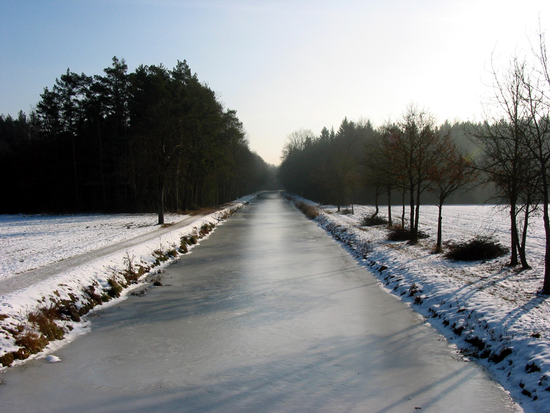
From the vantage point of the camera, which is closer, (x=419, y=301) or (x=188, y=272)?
(x=419, y=301)

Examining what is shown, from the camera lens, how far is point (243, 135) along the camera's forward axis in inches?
2261

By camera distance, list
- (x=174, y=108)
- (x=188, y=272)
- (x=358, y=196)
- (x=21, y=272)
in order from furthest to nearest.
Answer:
1. (x=358, y=196)
2. (x=174, y=108)
3. (x=188, y=272)
4. (x=21, y=272)

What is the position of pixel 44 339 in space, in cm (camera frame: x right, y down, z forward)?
(-423, 244, 773)

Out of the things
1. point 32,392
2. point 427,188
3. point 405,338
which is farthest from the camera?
point 427,188

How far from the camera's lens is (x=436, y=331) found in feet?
27.7

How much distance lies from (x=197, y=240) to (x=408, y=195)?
2512 inches

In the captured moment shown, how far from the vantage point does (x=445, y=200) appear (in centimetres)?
7981

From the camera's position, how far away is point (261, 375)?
251 inches

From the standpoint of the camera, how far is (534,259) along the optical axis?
45.6 ft

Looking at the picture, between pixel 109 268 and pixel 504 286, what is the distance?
1089 cm

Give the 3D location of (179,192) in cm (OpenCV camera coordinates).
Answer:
(-1112, -163, 4891)

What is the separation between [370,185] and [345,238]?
29.2 ft

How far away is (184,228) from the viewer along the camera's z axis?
2505cm

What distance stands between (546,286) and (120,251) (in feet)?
43.7

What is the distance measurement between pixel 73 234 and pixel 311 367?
20.7 m

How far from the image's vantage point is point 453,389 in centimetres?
592

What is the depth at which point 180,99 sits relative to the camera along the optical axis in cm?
3669

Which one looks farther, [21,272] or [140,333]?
[21,272]

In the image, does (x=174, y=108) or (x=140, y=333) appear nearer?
(x=140, y=333)

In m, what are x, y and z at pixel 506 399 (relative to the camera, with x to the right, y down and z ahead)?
(3.07, 2.56, 5.60)

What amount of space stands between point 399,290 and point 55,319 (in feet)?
28.2

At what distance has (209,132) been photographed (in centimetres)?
4197
